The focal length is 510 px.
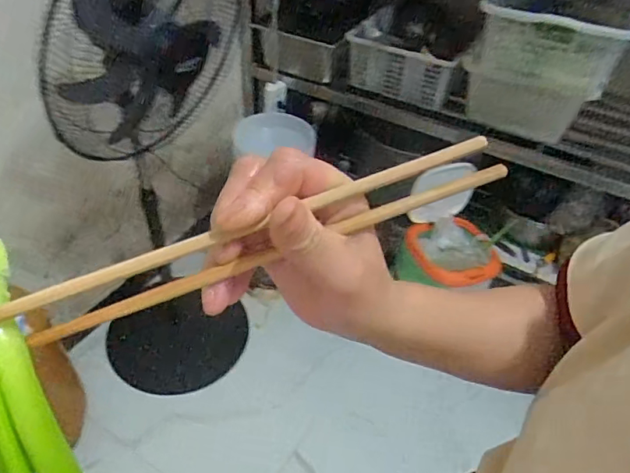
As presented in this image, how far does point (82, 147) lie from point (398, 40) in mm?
1124

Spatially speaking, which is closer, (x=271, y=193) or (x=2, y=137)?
(x=271, y=193)

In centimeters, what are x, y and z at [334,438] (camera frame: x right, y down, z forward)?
(5.3, 58.8, 147.8)

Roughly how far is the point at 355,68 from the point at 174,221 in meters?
0.793

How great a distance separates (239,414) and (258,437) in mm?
87

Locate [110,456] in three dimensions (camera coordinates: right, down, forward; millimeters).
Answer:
(-555, 594, 1327)

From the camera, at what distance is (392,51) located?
5.481 ft

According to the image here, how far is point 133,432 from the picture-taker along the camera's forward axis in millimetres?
1356

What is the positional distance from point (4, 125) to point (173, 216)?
1.840 feet

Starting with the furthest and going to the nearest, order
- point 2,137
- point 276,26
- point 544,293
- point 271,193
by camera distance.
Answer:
point 276,26
point 2,137
point 544,293
point 271,193

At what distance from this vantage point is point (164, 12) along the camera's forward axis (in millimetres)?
1011

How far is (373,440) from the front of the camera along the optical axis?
58.68 inches

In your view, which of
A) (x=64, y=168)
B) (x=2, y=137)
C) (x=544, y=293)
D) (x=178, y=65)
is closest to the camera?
(x=544, y=293)

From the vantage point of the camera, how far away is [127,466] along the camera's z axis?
52.79 inches

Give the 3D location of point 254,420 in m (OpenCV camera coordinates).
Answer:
(-0.176, 0.528, 1.443)

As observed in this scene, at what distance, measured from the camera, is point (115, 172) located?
1.483 m

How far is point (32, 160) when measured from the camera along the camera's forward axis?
1.306 meters

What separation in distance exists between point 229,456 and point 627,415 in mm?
1341

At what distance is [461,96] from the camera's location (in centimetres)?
171.2

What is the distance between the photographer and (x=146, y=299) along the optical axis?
226 mm

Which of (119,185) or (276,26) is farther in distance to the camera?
(276,26)

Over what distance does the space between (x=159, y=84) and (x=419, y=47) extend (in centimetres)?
89.9

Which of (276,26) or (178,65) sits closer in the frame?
(178,65)
